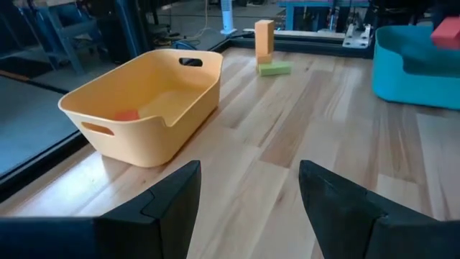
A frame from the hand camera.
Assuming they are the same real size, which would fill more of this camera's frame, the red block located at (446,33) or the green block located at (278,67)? The red block
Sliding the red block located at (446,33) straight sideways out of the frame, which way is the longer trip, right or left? Left
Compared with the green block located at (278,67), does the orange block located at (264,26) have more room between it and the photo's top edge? No
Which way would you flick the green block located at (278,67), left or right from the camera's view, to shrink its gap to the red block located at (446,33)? Right
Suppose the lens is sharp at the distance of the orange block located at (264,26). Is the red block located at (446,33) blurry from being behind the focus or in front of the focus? In front of the focus
